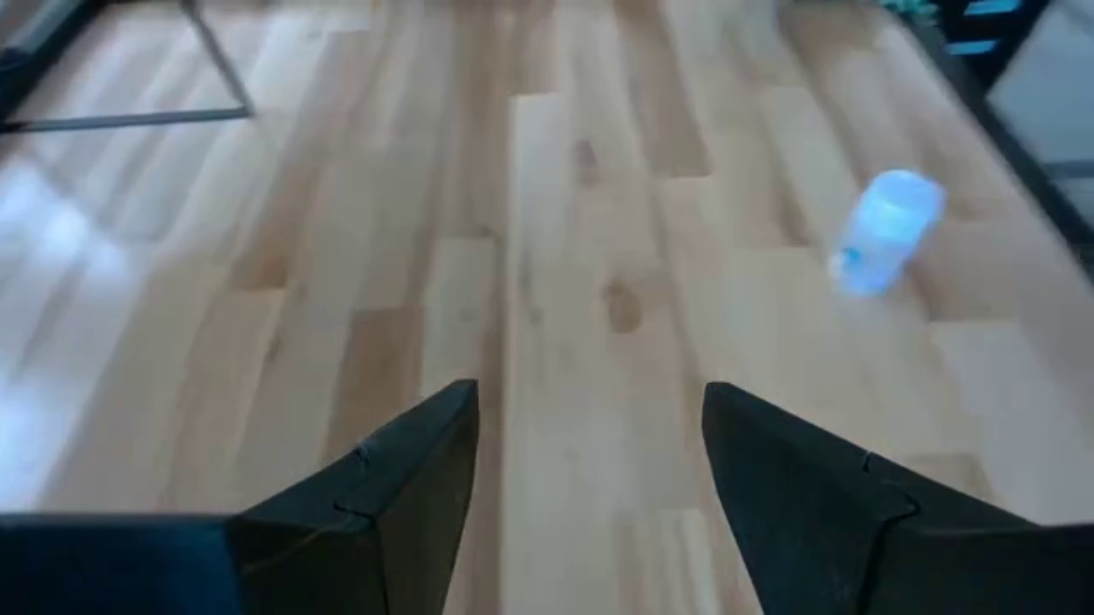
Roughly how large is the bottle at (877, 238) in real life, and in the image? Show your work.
True size ≈ 6.6 cm
Opposite edges: (843, 287), (922, 176)
Size in pixels = √((922 - 843)² + (287 - 176)²) = 136 px
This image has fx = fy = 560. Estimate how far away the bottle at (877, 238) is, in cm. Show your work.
Distance from the camera = focal length × true size / size in pixels = 560 × 6.6 / 136 = 27.2 cm
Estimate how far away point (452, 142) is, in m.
0.389
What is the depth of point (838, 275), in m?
0.301
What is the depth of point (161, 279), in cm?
33.0
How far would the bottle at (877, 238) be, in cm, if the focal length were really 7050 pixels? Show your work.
Distance from the camera = focal length × true size / size in pixels = 7050 × 6.6 / 136 = 342.1 cm
